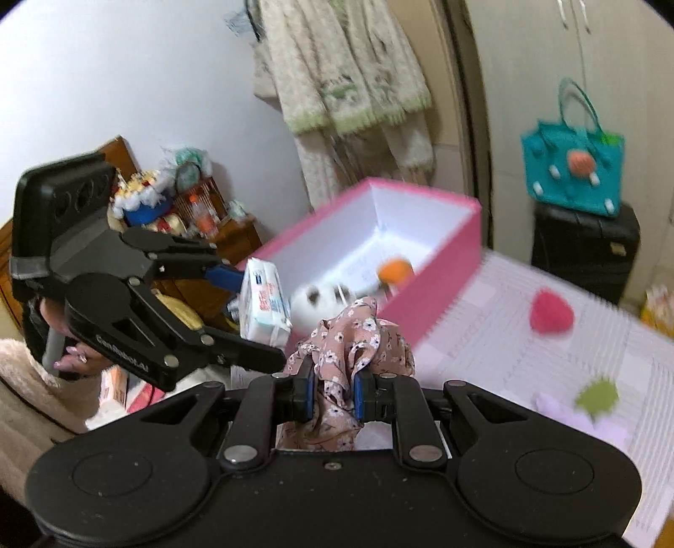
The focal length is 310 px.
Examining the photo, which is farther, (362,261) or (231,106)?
(231,106)

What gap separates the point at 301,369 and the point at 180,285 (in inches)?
45.01

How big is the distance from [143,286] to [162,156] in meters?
1.32

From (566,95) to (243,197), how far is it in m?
1.46

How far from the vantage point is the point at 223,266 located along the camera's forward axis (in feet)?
0.78

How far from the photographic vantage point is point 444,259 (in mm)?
335

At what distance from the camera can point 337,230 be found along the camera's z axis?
49.2 centimetres

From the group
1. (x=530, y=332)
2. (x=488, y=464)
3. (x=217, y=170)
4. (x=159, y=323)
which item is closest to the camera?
(x=488, y=464)

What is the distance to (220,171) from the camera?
135.7 centimetres

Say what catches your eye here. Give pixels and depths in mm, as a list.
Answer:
- cloth [349, 358]: 118 mm

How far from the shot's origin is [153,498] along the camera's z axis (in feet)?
0.13

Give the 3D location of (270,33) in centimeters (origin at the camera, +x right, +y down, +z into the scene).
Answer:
(-19.0, -79.5, 70.8)

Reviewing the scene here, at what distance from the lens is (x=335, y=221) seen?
0.48 metres

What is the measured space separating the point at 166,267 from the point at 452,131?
1.24 metres

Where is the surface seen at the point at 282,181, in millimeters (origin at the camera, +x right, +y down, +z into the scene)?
(-261, -588, 1577)

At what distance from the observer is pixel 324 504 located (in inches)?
1.75

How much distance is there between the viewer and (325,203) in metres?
1.10

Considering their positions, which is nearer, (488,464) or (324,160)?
(488,464)
